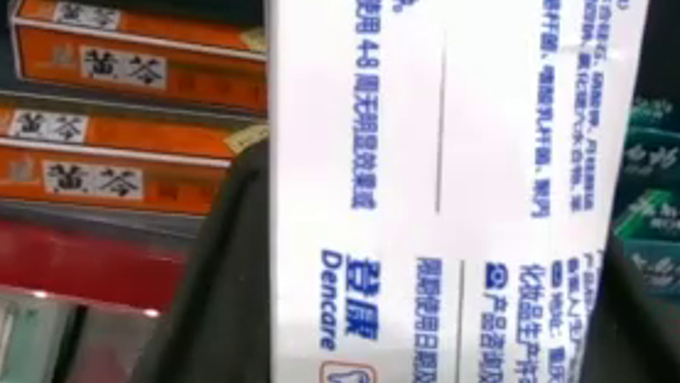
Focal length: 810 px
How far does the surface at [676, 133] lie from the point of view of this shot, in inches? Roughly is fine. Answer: 19in.
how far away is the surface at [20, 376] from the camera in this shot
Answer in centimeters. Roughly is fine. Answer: 72cm.
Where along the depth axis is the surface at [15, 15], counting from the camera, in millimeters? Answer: 447mm.
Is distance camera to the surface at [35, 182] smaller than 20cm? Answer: No.
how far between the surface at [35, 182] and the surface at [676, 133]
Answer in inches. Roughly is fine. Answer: 14in.
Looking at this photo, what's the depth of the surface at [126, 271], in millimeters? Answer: 411mm.
